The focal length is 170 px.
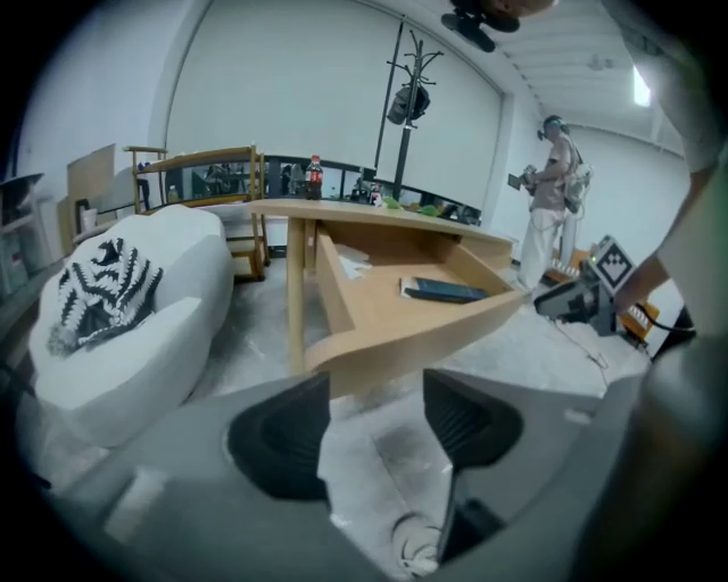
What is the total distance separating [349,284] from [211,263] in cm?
42.2

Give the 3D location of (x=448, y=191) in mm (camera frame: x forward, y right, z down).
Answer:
(1639, 875, -1039)

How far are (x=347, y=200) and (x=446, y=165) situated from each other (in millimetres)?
1101

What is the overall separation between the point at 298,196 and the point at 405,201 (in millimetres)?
1067

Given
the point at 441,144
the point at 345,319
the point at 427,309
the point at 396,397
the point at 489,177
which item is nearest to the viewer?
the point at 345,319

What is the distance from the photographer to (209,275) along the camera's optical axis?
0.33 metres

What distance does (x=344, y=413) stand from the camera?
365 millimetres

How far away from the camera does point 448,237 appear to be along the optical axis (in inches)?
16.41

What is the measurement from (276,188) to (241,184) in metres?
0.32

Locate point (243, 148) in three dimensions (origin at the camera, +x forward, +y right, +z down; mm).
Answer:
(491, -511, -565)

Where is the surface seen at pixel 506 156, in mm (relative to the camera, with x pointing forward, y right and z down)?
(1462, 1713, -1618)

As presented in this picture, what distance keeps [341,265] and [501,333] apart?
89.2 cm

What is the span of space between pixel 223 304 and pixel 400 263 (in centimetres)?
48.5

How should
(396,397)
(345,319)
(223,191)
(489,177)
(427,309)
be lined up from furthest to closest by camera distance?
(489,177)
(223,191)
(396,397)
(427,309)
(345,319)

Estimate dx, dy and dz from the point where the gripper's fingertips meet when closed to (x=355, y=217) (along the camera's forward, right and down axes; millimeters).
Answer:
(132, -28, -154)

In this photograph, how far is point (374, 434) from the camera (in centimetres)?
33.1

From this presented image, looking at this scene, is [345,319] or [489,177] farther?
[489,177]

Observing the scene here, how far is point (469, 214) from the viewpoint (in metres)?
1.90

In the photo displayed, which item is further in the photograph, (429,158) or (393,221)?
(429,158)

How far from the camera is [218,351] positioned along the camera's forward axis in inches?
16.59

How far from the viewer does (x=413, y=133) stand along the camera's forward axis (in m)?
1.18

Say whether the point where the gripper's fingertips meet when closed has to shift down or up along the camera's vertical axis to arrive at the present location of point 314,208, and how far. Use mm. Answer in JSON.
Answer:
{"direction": "up", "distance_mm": 163}

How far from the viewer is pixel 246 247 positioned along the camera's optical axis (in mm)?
882

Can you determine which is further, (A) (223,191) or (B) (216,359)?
(A) (223,191)

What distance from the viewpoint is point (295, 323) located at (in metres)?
0.36

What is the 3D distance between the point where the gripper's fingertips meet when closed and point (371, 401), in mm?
389

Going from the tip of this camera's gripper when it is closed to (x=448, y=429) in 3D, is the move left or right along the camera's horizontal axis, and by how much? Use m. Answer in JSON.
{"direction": "right", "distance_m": 0.030}
